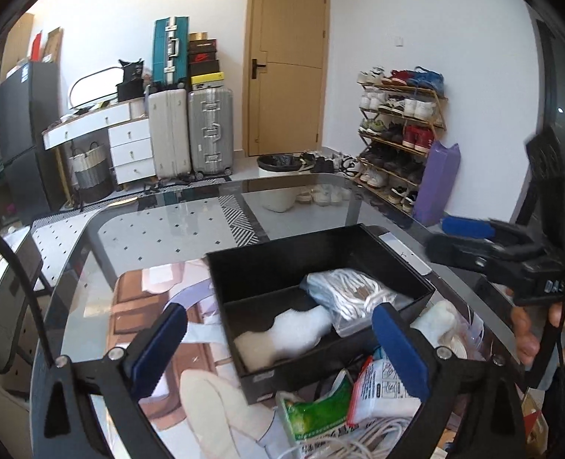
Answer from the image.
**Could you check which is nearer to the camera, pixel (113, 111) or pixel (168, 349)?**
pixel (168, 349)

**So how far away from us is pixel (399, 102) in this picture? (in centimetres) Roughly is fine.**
122

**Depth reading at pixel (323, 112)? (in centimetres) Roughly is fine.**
237

